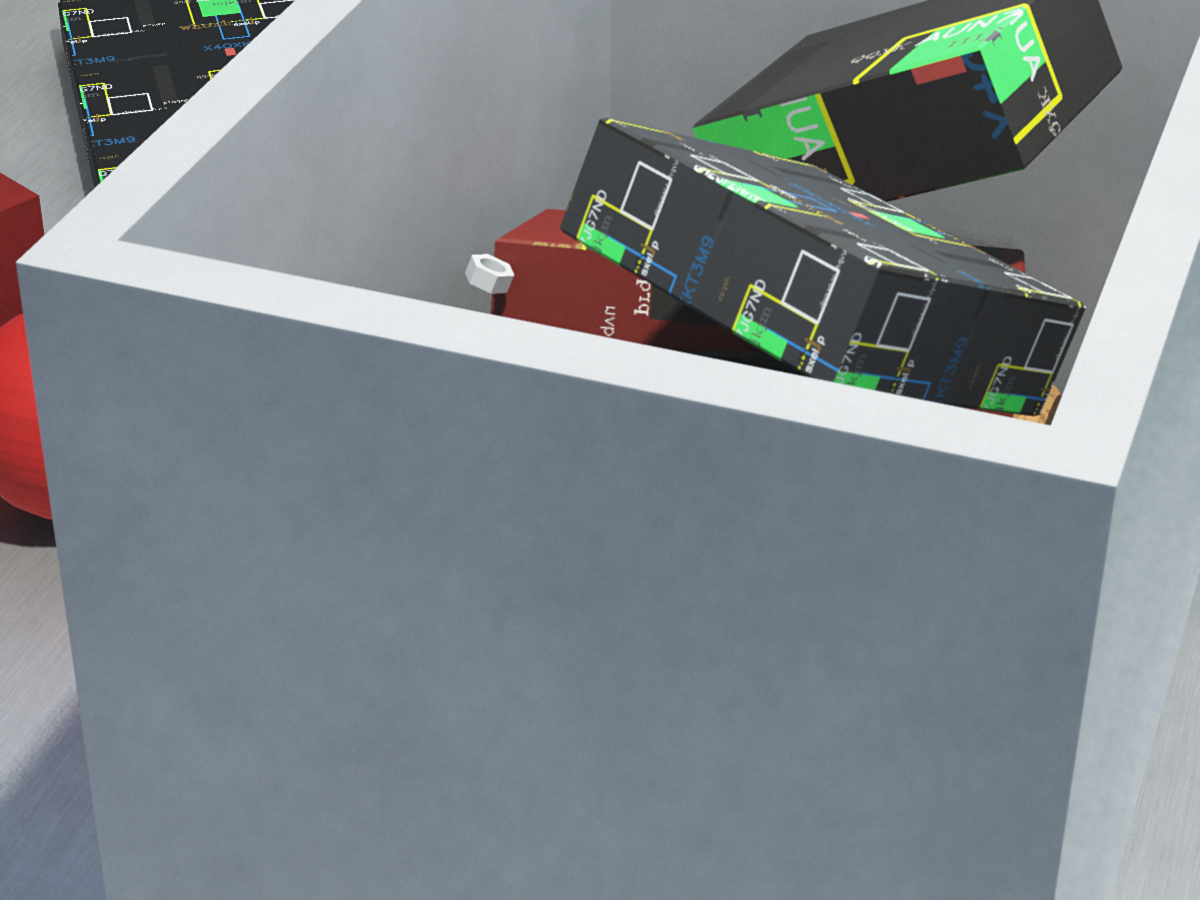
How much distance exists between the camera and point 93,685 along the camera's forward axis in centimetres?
52.1

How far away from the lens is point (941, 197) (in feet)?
2.37

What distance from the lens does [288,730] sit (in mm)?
509

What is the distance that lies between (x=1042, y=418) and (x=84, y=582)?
0.29m

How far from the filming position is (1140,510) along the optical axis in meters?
0.47

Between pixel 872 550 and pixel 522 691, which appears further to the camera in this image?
pixel 522 691

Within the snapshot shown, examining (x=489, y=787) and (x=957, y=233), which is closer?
(x=489, y=787)

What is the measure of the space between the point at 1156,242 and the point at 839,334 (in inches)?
2.49

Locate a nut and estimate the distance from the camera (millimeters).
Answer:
[489, 274], 606 millimeters

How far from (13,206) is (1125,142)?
1.077 feet

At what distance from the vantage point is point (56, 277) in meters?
0.47

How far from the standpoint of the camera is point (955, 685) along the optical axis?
0.45 metres

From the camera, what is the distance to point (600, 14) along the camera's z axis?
718 millimetres

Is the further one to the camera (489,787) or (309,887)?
(309,887)

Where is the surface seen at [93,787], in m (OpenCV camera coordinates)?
(-0.106, 0.071, 0.539)

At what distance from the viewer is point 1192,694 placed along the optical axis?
709mm

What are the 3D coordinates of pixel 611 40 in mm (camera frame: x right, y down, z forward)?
(3, -116, 732)

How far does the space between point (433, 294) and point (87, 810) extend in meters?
0.16
